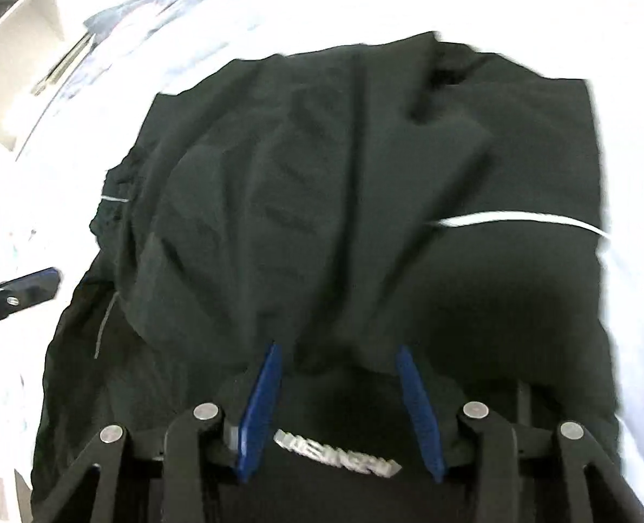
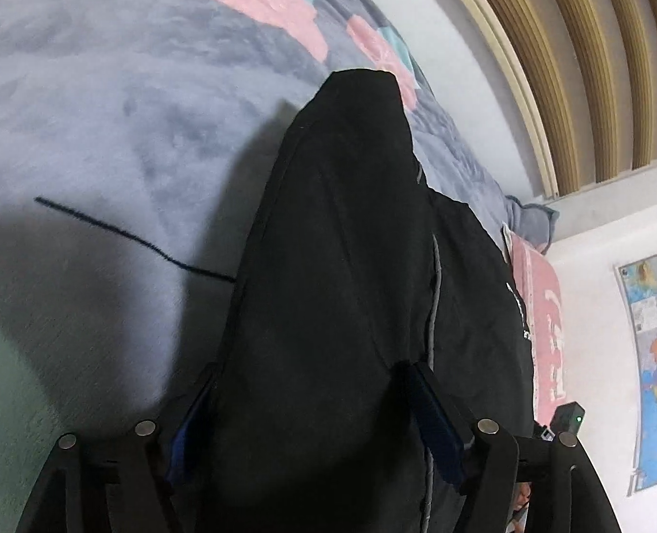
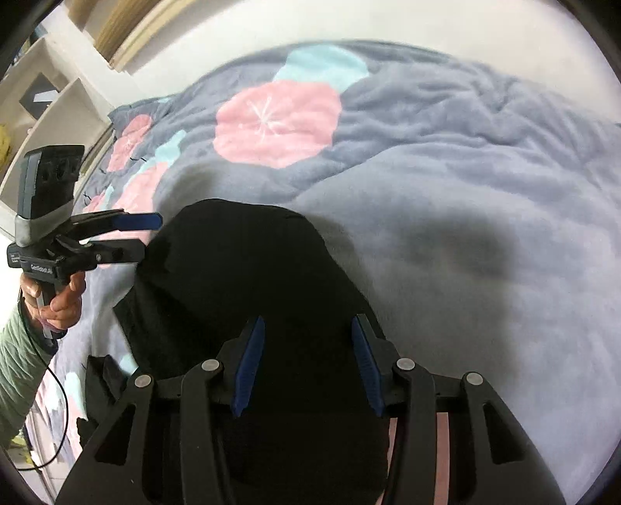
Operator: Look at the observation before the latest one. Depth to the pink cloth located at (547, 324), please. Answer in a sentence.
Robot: The pink cloth located at (547, 324) sits about 26.8 in away.
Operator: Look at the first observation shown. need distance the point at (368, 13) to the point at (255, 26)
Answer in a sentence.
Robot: They're about 7.9 in apart.
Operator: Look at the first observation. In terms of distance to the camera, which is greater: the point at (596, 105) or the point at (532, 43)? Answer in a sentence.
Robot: The point at (532, 43) lies farther out.
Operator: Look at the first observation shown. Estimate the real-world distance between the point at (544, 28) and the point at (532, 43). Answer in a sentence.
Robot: It's about 2.0 in.
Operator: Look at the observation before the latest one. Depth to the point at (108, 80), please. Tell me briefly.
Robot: Looks like 3.6 in.
